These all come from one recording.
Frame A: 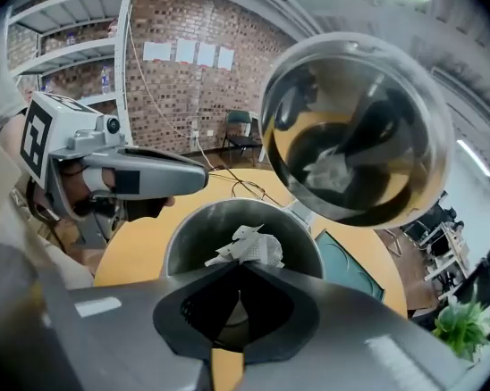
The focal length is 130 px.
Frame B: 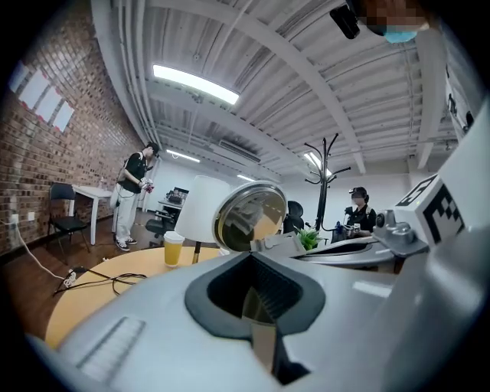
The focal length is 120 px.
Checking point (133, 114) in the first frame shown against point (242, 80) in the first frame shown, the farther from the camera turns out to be point (242, 80) in the first frame shown.
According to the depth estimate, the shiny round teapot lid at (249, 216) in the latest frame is 0.16 meters from the camera.
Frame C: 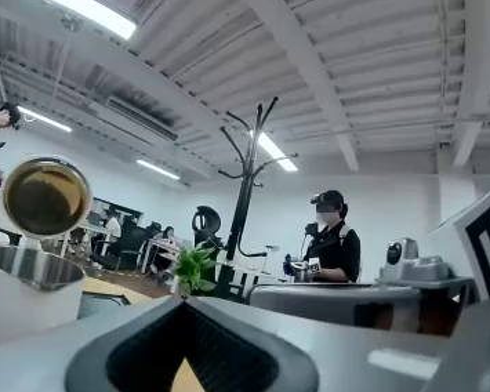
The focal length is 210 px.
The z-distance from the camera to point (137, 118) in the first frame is 1.24 meters.
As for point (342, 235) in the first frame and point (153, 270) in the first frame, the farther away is point (342, 235) in the first frame.
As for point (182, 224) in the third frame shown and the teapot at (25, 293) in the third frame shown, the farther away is point (182, 224) in the third frame shown.
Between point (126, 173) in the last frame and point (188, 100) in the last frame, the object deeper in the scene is point (126, 173) in the last frame.
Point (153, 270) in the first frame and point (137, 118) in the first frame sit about 1.85 meters from each other.
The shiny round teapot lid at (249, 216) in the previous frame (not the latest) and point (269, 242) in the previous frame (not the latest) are 0.04 meters apart.
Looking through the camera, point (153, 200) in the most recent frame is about 4.43 meters away.
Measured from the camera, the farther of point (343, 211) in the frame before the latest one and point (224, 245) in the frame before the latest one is point (343, 211) in the frame before the latest one.
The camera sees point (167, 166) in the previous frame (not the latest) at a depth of 3.92 meters.
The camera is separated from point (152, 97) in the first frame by 1.20 meters.
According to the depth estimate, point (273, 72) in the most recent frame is 2.25 meters from the camera.
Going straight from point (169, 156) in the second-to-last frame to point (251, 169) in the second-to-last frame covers 3.28 meters.
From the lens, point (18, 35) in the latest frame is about 1.23 meters away.
